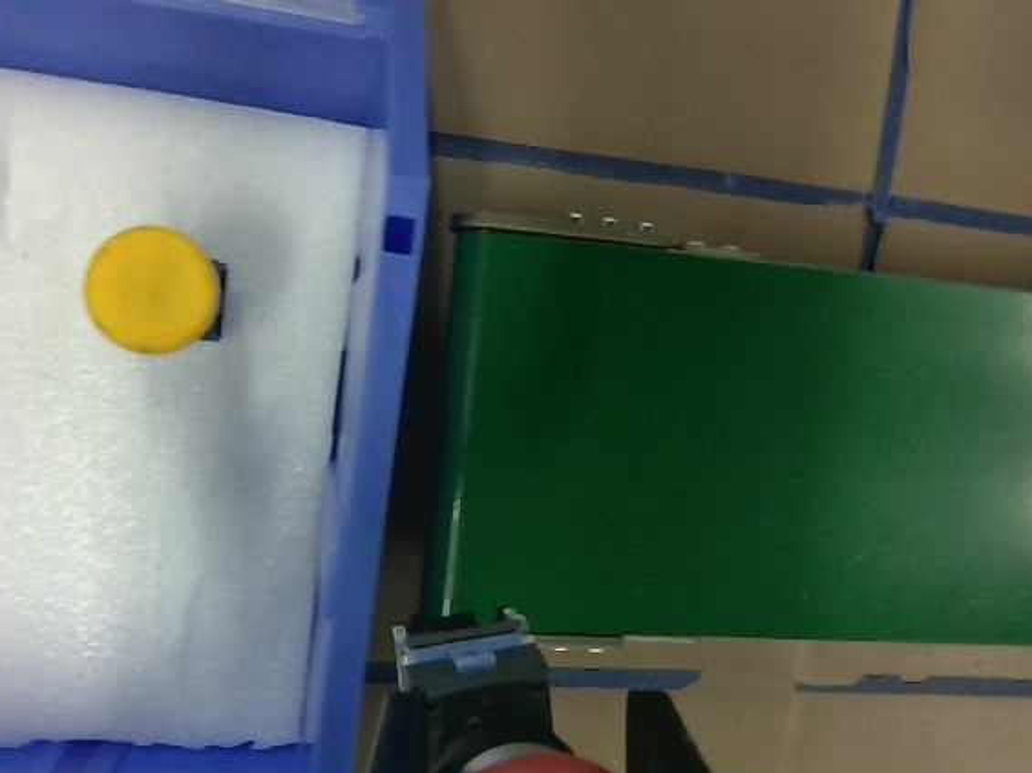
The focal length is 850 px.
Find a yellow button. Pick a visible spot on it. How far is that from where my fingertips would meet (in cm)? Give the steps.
Where the fingertips would meet: at (523, 745), depth ≈ 16.0 cm
Yellow button: at (150, 287), depth ≈ 25.5 cm
Forward = object depth − fingertip depth = 25.5 − 16.0 = 9.5 cm
Right of the fingertips ≈ -10.5 cm
Down from the fingertips ≈ -10.4 cm
Distance = √(forward² + right² + down²) = √(9.5² + (-10.5)² + (-10.4)²) = 17.6 cm
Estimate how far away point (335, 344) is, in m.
0.34
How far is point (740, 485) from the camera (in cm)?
33.4
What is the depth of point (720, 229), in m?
0.40
